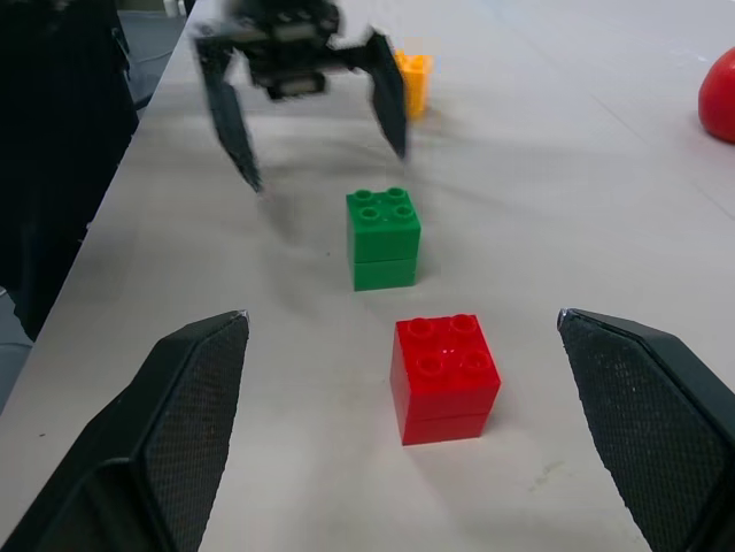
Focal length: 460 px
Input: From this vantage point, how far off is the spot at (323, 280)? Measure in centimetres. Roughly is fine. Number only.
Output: 23
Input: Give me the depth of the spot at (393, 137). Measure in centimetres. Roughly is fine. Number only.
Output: 24
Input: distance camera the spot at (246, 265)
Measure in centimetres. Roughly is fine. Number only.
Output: 23
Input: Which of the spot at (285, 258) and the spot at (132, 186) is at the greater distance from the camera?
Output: spot at (132, 186)
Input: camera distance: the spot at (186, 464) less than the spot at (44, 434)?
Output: yep
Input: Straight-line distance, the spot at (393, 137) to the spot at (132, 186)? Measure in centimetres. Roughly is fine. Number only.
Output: 17
